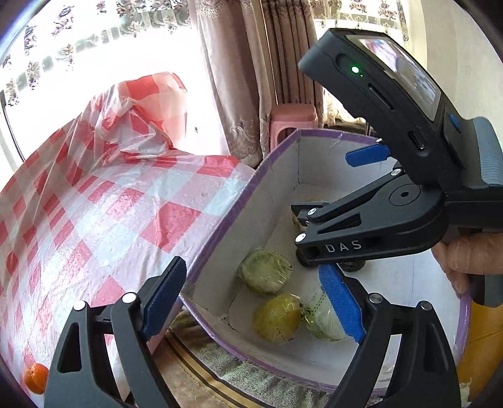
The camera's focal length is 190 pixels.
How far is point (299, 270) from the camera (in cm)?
25.1
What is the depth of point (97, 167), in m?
0.364
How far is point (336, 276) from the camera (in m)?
0.091
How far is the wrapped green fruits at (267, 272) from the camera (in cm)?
23.4
